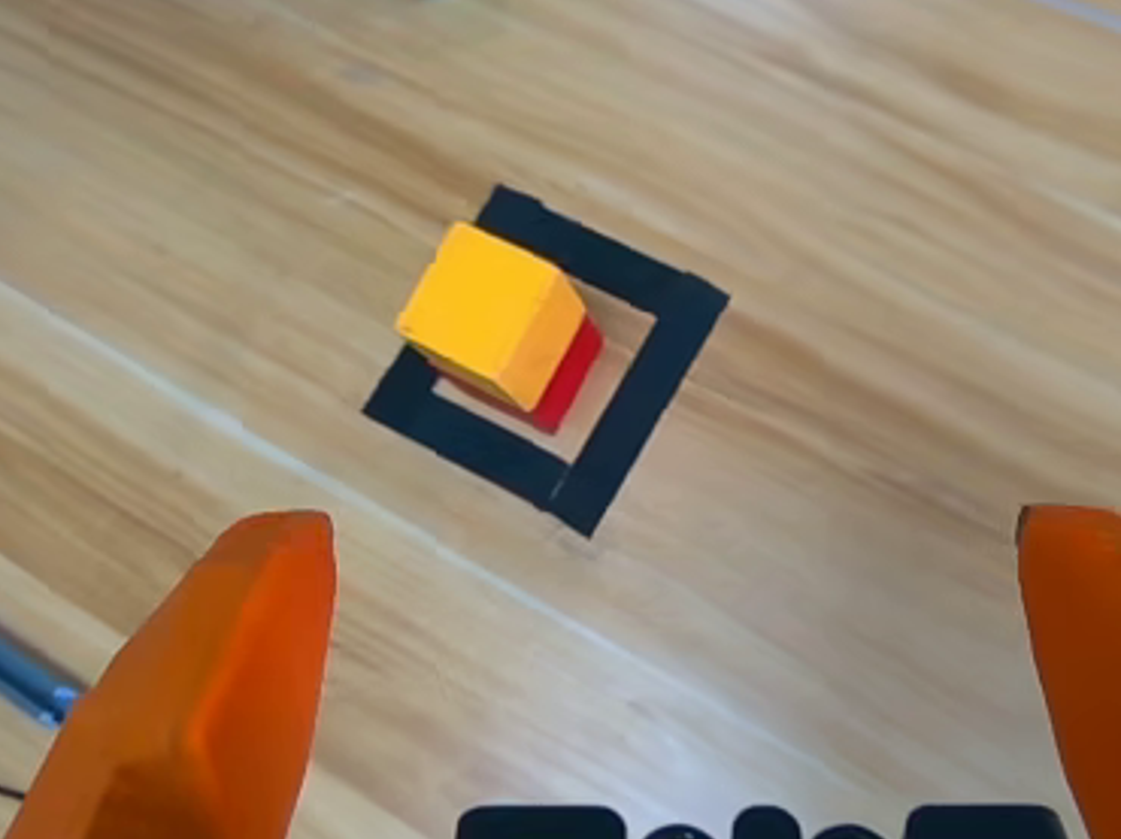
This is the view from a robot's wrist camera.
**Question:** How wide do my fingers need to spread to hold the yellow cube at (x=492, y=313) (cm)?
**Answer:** around 5.0 centimeters

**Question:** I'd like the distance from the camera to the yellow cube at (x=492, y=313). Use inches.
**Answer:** around 14.3 inches

